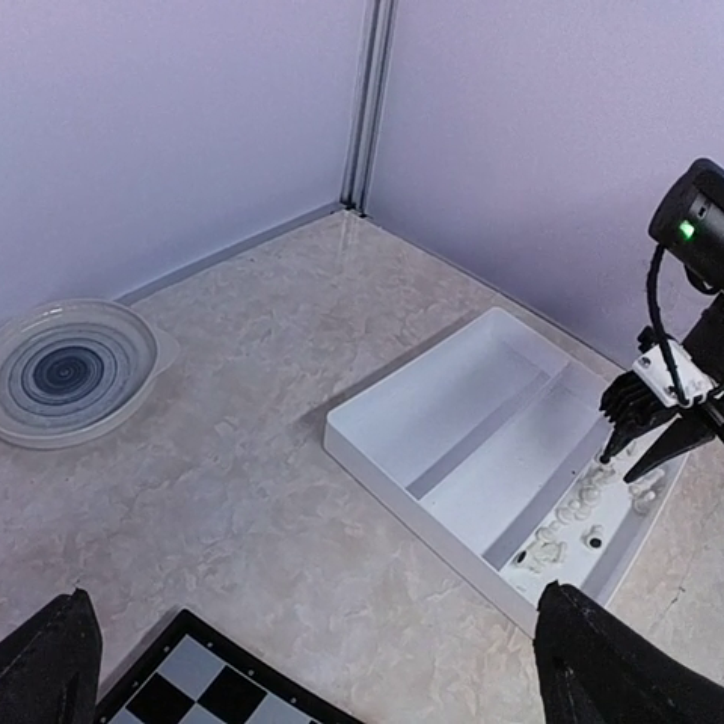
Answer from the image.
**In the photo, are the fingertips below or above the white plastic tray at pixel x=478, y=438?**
below

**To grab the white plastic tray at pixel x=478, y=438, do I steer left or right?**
right

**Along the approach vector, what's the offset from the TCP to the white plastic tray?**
0.325 m

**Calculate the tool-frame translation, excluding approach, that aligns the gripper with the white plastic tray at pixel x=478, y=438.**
right by 0.156 m; down by 0.179 m

